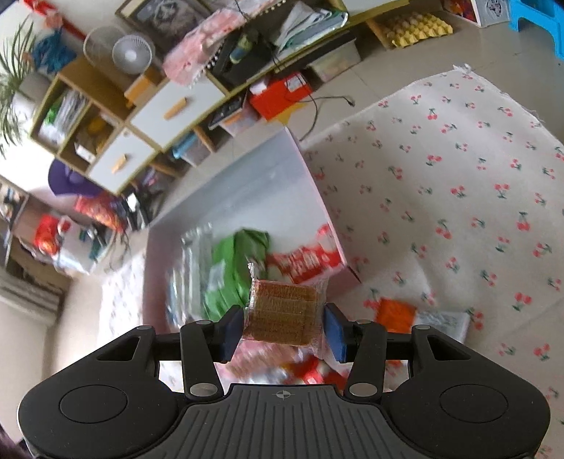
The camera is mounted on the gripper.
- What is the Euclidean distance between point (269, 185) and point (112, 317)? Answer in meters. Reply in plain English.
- The estimated distance from point (112, 317) to point (269, 185) is 0.389 meters.
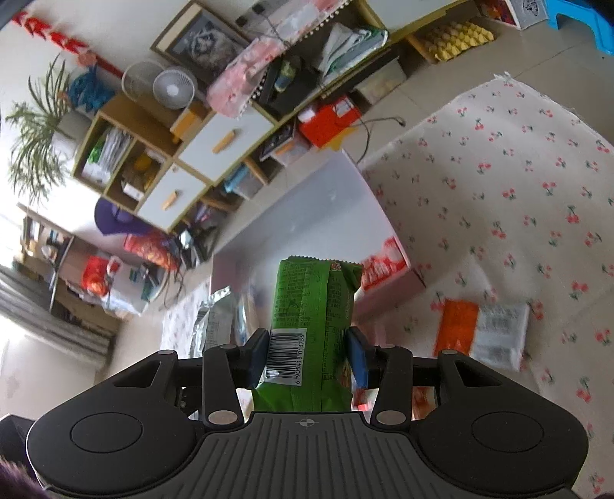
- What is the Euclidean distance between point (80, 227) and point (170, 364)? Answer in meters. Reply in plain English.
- The estimated distance from point (170, 364) to point (80, 227) is 2.018 meters.
